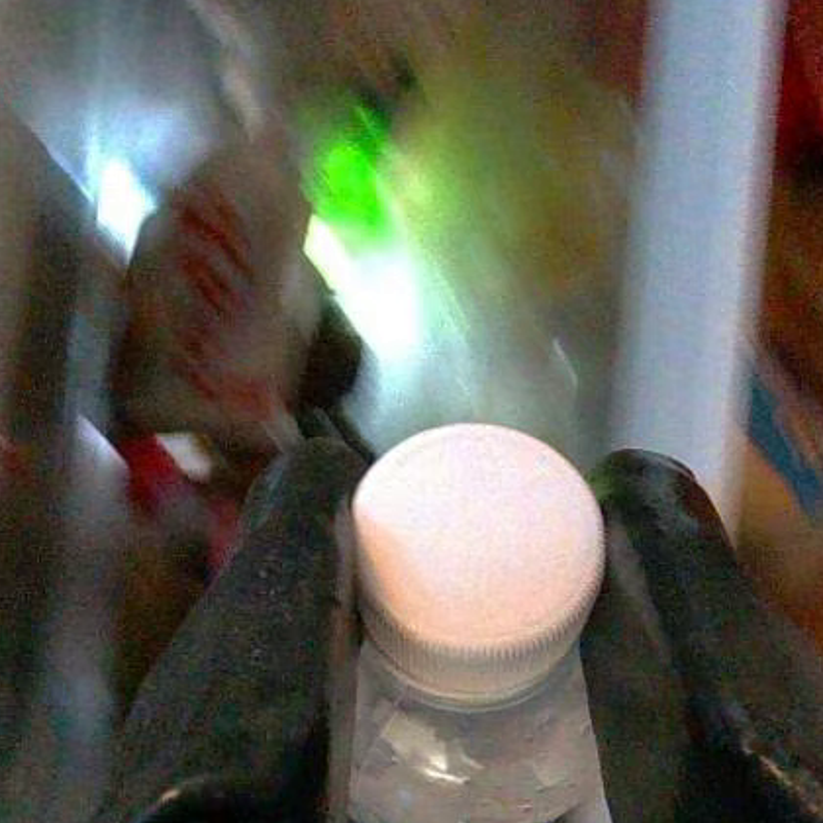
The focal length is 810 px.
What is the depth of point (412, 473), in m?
0.09
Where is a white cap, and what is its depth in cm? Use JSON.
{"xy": [479, 526], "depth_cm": 8.4}
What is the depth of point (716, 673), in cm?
6.2
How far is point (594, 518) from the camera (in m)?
0.09
